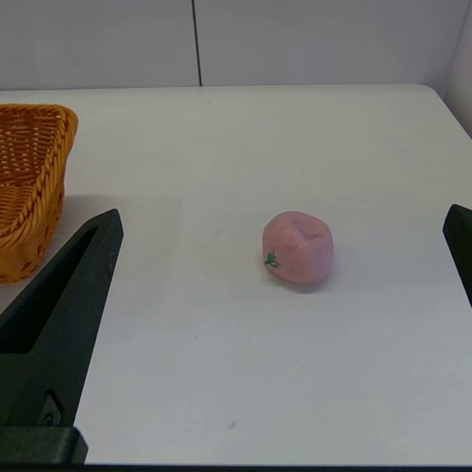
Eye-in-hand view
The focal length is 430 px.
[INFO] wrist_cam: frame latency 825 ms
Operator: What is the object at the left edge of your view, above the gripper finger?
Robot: A woven wicker basket
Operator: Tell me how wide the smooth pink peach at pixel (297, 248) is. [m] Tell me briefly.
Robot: 0.06 m wide.
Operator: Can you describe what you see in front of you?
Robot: A pink, roundish object with a small green mark sits on a white tabletop between dark gripper fingers, with an orange-brown woven basket partly visible at the left.
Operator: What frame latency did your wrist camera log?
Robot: 825 ms
